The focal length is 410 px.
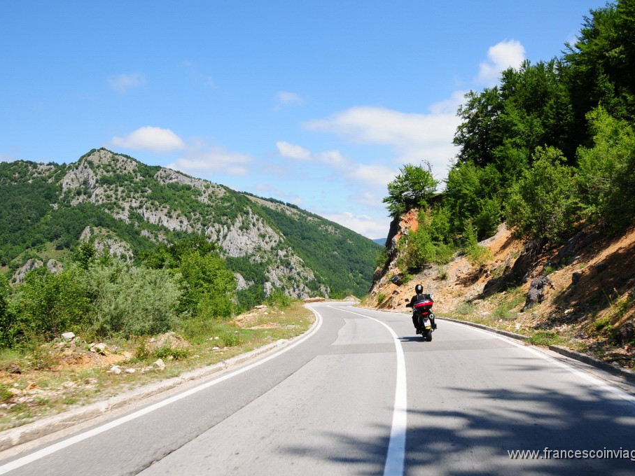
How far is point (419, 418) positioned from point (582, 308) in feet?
33.1

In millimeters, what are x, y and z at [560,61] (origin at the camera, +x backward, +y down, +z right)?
(-41441, -18230, 25068)

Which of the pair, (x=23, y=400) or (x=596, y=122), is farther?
(x=596, y=122)

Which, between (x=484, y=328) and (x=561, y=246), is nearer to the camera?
(x=484, y=328)

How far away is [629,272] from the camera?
12094mm

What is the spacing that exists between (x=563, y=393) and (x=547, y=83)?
43.7 metres

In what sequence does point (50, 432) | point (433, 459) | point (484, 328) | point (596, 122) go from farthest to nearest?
1. point (596, 122)
2. point (484, 328)
3. point (50, 432)
4. point (433, 459)

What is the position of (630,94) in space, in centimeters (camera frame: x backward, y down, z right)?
(-2935, -1048, 2292)

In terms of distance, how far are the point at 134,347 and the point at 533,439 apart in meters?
10.6

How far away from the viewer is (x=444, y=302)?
96.0ft

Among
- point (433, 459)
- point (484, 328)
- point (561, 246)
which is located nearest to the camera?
point (433, 459)

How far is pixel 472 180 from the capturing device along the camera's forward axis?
4083cm

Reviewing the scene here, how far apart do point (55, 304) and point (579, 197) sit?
21.0m

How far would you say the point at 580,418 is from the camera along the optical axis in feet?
15.8

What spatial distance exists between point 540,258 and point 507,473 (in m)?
19.9

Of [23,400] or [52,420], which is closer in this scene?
[52,420]

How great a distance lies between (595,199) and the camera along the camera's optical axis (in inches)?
620

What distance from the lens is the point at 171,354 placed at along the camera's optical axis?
392 inches

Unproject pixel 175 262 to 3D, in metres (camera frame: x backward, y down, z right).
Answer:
(-60.89, 3.61, -21.21)

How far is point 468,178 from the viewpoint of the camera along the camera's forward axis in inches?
1633

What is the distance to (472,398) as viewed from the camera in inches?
230

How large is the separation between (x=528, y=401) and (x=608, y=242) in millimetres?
13088

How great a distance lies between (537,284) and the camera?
1679 cm
